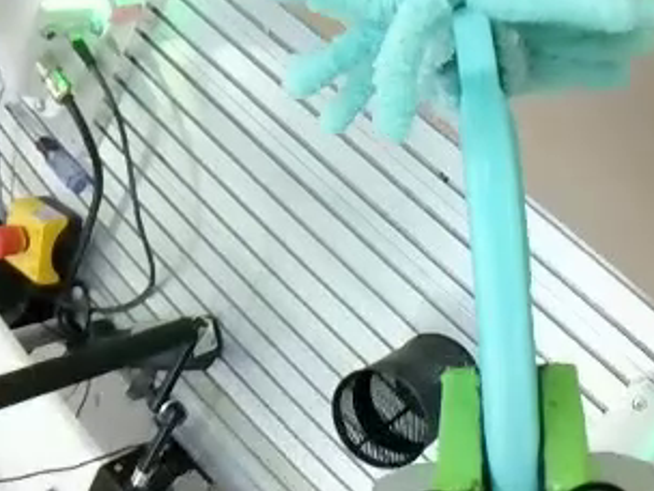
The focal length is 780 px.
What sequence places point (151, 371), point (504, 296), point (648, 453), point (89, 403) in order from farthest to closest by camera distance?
1. point (89, 403)
2. point (151, 371)
3. point (648, 453)
4. point (504, 296)

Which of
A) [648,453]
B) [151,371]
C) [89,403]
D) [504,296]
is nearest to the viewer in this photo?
[504,296]

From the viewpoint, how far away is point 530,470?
115mm

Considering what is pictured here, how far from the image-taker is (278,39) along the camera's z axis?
680 mm

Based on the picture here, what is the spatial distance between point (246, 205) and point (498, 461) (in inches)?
24.65

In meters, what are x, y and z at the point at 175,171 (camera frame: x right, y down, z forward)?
(-0.154, -0.073, 0.773)

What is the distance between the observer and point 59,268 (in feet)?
2.825

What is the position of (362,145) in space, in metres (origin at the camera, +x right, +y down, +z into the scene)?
(0.029, -0.084, 0.650)

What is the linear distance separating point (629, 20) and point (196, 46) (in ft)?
2.140

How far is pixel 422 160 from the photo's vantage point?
621 millimetres

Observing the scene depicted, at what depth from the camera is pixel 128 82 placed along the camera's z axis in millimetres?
787

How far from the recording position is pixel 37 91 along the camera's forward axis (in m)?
0.800

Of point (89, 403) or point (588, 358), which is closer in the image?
point (588, 358)

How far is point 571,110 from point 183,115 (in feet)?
1.479

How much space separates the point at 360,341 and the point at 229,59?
28.8 cm

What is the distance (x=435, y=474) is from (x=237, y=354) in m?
0.663

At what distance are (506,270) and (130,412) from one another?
0.768 metres

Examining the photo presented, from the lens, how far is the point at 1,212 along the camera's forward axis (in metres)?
0.947

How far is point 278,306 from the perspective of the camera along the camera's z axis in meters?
0.728

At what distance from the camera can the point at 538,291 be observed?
22.86 inches

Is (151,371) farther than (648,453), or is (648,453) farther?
(151,371)

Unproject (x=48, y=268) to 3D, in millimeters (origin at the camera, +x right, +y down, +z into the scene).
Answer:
(-319, 28, 848)

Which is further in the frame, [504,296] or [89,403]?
[89,403]
